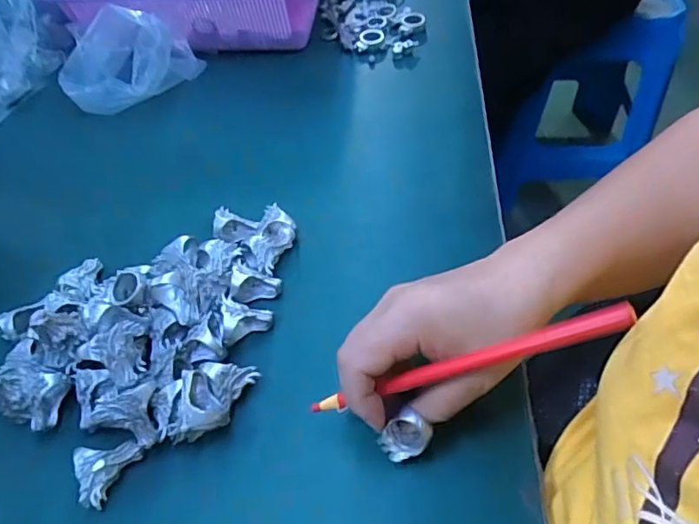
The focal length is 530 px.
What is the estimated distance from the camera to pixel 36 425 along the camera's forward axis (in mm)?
314

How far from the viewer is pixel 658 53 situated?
1.02m

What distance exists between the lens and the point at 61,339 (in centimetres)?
32.6

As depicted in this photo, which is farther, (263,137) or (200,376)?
(263,137)

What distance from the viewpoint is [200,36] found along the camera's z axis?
0.56m

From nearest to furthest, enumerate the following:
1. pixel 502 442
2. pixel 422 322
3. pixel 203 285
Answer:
pixel 422 322, pixel 502 442, pixel 203 285

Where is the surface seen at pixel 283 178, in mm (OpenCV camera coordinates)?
(-74, -92, 583)

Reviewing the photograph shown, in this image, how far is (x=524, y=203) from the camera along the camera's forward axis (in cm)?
122.5

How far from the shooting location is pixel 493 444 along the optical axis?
31.3 cm

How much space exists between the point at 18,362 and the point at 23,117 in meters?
0.30

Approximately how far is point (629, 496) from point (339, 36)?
0.50m

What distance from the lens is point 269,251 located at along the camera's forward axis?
38.5 centimetres

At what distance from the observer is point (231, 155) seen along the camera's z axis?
1.877 ft

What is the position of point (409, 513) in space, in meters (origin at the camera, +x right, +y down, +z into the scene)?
(0.035, 0.147, 0.310)

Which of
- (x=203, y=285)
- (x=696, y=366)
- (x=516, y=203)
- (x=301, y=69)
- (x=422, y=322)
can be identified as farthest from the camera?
(x=516, y=203)

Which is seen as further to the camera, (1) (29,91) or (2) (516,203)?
(2) (516,203)

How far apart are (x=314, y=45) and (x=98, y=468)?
1.458ft

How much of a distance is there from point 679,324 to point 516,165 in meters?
0.98

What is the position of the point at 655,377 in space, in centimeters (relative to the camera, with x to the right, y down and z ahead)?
(11.6, 4.4, 20.5)

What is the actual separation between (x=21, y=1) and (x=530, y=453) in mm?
647

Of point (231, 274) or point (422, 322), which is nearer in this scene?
point (422, 322)

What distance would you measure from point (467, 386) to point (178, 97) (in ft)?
1.42

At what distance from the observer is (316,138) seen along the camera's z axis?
0.56 m
